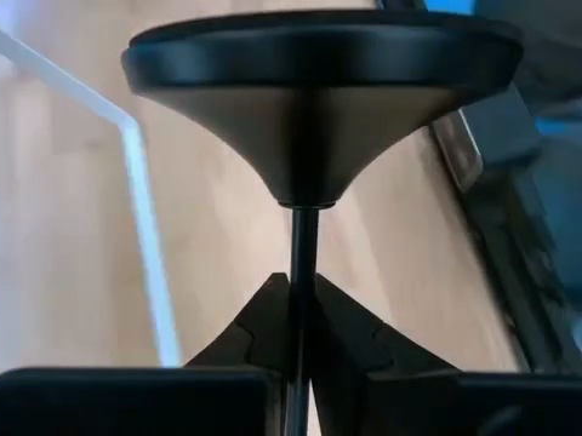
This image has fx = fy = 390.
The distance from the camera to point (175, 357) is 25.6 cm.
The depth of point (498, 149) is 18.1 cm.
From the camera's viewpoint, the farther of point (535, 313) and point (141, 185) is point (141, 185).
